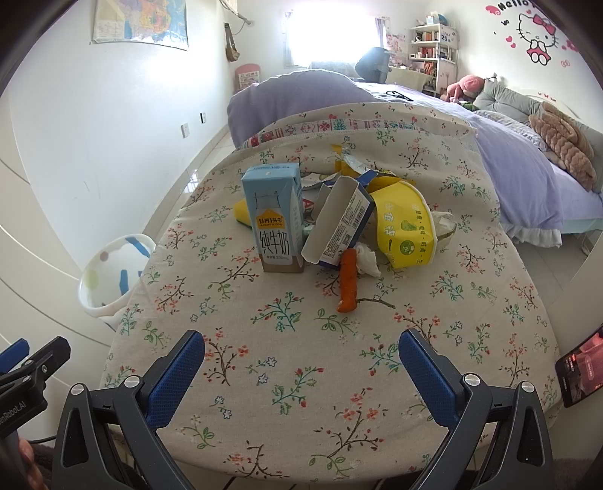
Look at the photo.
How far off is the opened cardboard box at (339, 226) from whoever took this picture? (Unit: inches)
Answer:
8.7 inches
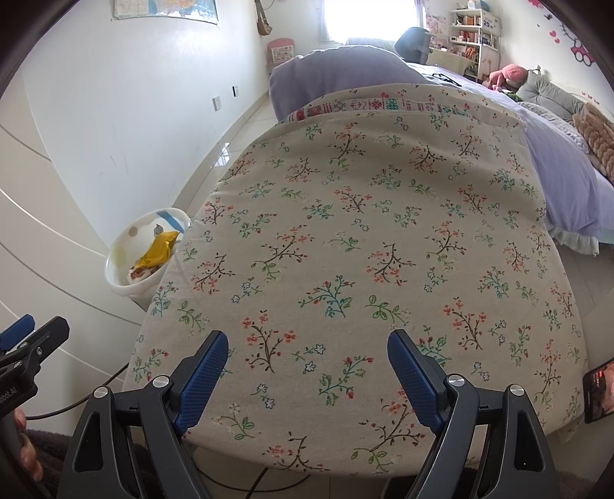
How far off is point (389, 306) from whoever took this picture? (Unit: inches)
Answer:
8.6 inches
